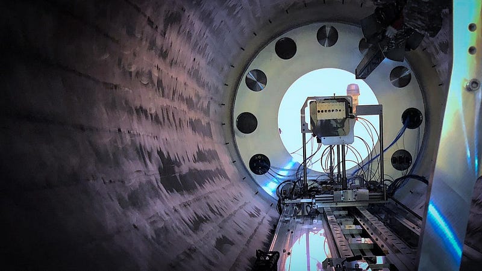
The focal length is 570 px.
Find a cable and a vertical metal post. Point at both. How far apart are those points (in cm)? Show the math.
Cable: at (389, 146), depth ≈ 413.2 cm
Vertical metal post: at (382, 156), depth ≈ 389.4 cm
Difference in the image plane ≈ 13.1 cm
Depth difference = 413.2 − 389.4 = 23.8 cm
Straight-line distance = √(difference in the image plane² + depth difference²) = √(13.1² + 23.8²) = 27.2 cm
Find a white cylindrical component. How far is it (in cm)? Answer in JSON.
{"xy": [353, 94], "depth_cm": 445.2}
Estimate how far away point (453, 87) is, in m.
2.177
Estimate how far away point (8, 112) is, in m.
2.023
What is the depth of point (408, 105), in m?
4.084
